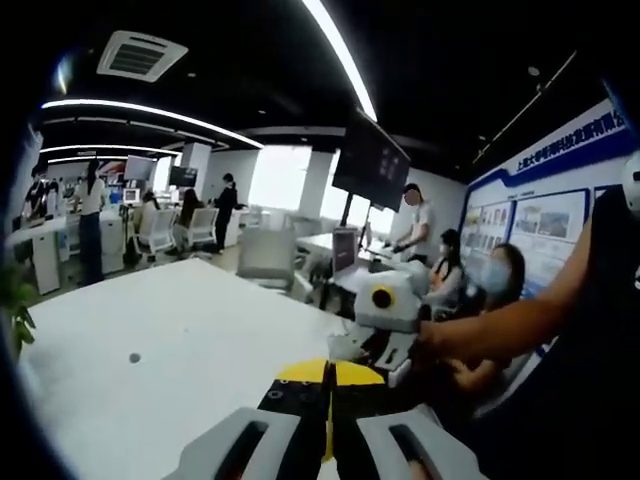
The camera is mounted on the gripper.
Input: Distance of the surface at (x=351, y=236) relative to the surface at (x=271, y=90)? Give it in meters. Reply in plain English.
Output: The direct distance between the surface at (x=271, y=90) and the surface at (x=351, y=236) works out to 2.92 metres.
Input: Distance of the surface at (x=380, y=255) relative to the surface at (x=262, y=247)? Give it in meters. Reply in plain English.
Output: The direct distance between the surface at (x=262, y=247) and the surface at (x=380, y=255) works out to 1.00 metres.
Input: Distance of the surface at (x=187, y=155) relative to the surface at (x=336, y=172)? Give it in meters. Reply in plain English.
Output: The direct distance between the surface at (x=336, y=172) and the surface at (x=187, y=155) works out to 6.11 metres.
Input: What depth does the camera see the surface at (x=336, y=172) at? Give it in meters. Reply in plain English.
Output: The estimated depth of the surface at (x=336, y=172) from the camera is 0.70 metres.
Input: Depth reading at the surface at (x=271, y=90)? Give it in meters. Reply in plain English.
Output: The camera's distance to the surface at (x=271, y=90) comes out to 2.32 metres.
